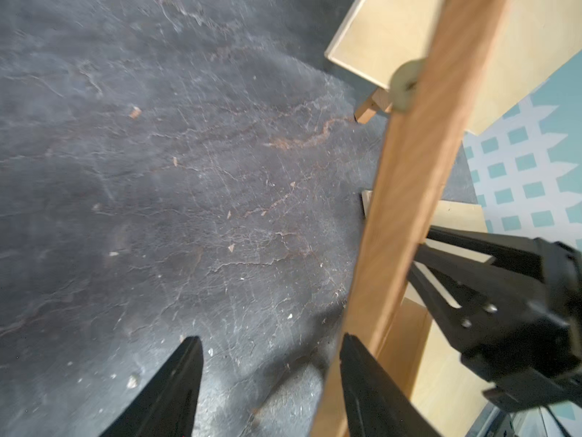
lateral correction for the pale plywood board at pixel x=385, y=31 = right
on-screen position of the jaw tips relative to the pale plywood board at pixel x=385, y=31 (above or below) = below
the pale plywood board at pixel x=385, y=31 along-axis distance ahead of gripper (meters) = 0.20
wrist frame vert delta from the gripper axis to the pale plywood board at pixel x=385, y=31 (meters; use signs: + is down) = -0.13
